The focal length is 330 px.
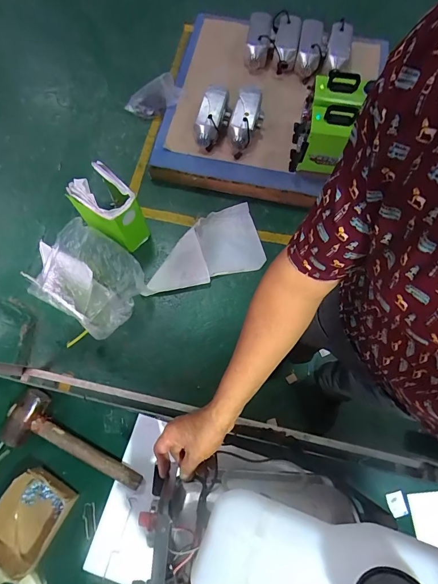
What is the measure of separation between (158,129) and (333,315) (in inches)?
59.56

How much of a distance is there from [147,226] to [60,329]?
24.47 inches

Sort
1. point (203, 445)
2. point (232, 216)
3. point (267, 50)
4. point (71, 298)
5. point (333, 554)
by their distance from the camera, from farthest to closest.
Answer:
point (267, 50) → point (232, 216) → point (71, 298) → point (203, 445) → point (333, 554)

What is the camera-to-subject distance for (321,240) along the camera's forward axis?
35.6 cm

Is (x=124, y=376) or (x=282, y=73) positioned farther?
(x=282, y=73)

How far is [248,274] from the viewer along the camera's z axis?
154.8 cm

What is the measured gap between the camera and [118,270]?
51.15 inches

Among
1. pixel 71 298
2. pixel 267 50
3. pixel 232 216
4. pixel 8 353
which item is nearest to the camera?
pixel 71 298

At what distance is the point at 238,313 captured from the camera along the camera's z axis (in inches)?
58.10

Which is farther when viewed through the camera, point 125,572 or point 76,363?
point 76,363

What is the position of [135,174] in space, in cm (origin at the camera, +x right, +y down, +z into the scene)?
(-43.8, -61.0, 170.3)

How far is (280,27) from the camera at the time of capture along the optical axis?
5.982 ft

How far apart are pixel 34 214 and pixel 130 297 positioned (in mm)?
1025

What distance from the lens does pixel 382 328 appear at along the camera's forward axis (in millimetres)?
421

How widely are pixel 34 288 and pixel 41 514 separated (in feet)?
2.761

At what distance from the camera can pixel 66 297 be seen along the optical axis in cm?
117.7

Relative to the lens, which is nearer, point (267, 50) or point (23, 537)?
point (23, 537)

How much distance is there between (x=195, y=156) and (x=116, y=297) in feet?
2.641

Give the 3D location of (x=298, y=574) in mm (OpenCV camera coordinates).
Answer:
(82, 291, 347)

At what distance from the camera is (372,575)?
0.964 ft

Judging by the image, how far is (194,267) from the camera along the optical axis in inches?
59.16

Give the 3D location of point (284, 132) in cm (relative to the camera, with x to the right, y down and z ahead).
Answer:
(33.7, -82.1, 170.3)

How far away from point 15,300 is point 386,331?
1548 mm
